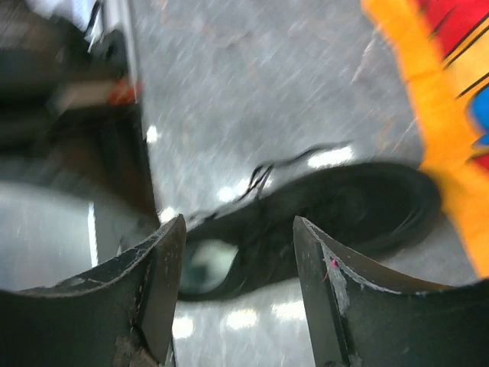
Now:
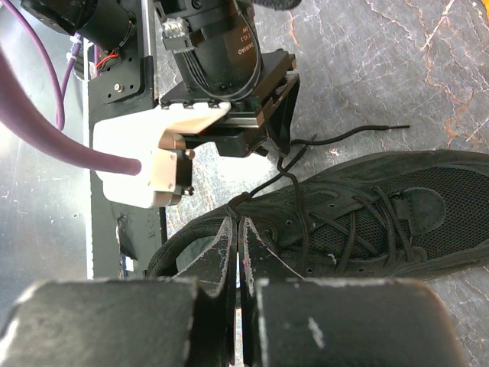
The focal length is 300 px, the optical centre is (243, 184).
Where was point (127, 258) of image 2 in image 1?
hidden
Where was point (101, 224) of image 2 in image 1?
[104, 248]
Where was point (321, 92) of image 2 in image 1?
[279, 121]
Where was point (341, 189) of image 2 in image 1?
[291, 198]
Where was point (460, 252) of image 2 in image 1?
[381, 237]
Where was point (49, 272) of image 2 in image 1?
hidden
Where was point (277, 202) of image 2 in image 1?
[244, 212]
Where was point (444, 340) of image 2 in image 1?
on the gripper
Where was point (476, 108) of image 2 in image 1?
[395, 125]
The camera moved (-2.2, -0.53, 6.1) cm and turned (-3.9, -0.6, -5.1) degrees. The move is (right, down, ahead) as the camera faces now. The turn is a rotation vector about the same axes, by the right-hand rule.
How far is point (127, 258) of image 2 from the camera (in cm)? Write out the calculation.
Match in image 1: hidden, so can't triangulate
Depth by eye: about 37.0 cm
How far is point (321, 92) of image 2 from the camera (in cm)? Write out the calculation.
Match in image 1: (279, 121)
Lens distortion: small
Without the rotation = (279, 121) rotated by (3.9, 0.6, 5.1) degrees = (289, 103)
Parallax in x = 289 - 321 = -32 px
Pixels from centre = 289 - 243 = 46 px
Depth = (focal length * move right - pixels from centre * move ahead) / parallax = (300 * (-2.2) - 46 * 6.1) / (-32) = (-660 - 280.6) / (-32) = -940.6 / (-32) = 29.4 cm
